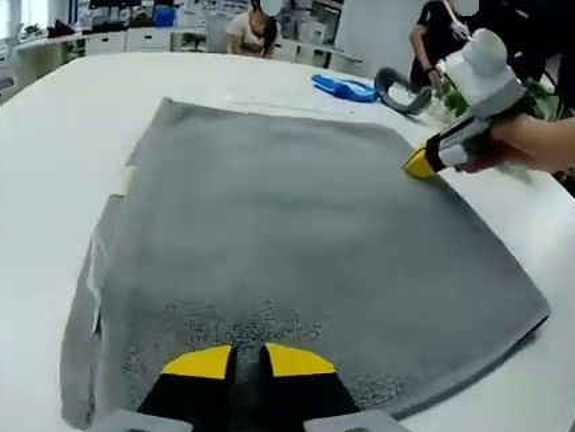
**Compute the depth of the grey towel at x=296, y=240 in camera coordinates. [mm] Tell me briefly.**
The depth is 187 mm.

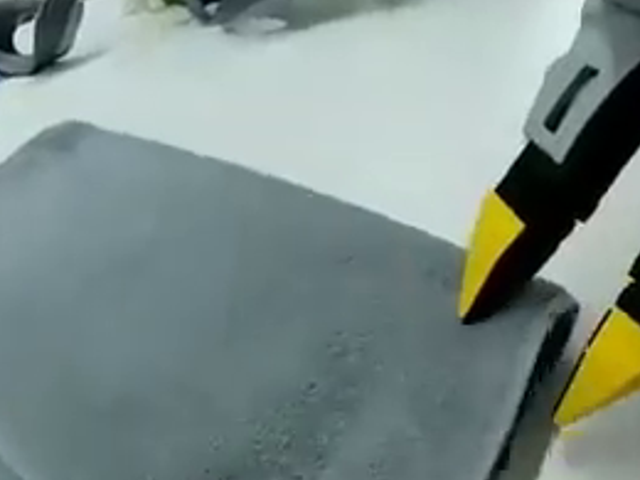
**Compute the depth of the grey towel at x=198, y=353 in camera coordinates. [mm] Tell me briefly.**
The depth is 175 mm.

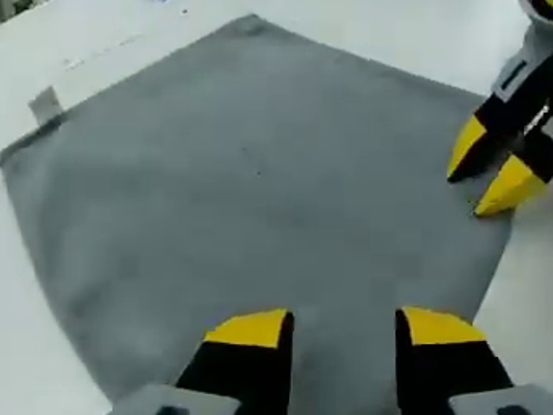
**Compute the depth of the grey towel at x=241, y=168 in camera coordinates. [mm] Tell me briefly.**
The depth is 238 mm.

